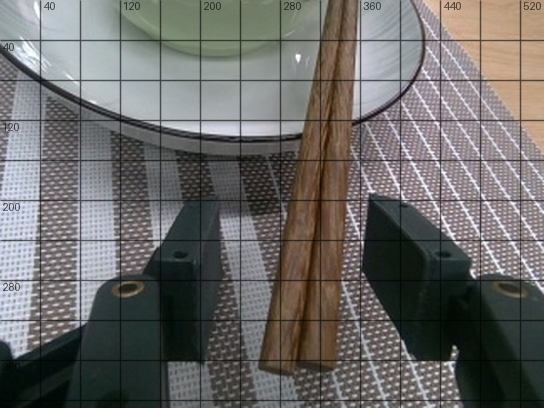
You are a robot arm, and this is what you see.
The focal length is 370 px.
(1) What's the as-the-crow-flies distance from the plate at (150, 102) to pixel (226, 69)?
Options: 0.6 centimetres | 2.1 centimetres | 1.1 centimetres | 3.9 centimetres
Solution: 3.9 centimetres
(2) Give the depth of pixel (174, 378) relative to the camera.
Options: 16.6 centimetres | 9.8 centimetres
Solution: 9.8 centimetres
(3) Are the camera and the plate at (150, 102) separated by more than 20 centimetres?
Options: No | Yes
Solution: No
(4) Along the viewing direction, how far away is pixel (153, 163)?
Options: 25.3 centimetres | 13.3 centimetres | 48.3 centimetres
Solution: 13.3 centimetres
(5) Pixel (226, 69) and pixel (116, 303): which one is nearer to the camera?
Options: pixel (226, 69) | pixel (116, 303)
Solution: pixel (116, 303)
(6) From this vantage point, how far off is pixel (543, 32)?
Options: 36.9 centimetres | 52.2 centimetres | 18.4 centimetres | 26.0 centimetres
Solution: 26.0 centimetres
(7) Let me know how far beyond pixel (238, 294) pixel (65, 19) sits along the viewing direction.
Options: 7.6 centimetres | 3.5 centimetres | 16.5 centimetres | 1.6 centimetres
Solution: 3.5 centimetres
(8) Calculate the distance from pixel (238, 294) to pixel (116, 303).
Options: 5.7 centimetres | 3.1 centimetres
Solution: 5.7 centimetres
